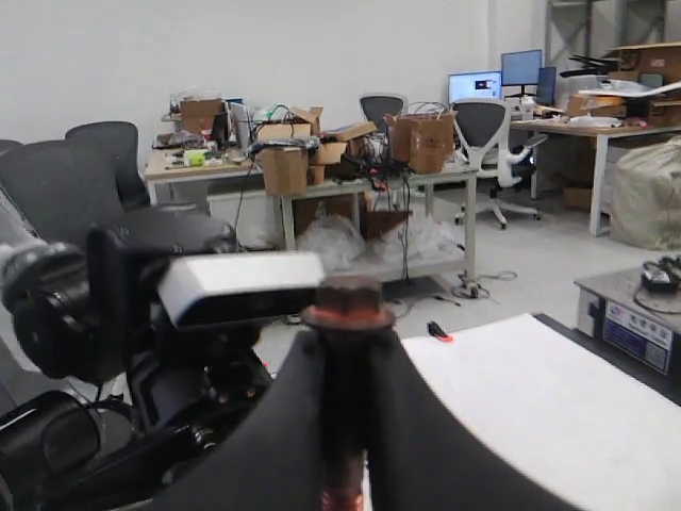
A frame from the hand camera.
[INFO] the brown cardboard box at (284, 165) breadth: 182 millimeters
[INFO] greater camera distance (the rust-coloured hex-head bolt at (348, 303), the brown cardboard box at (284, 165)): The brown cardboard box
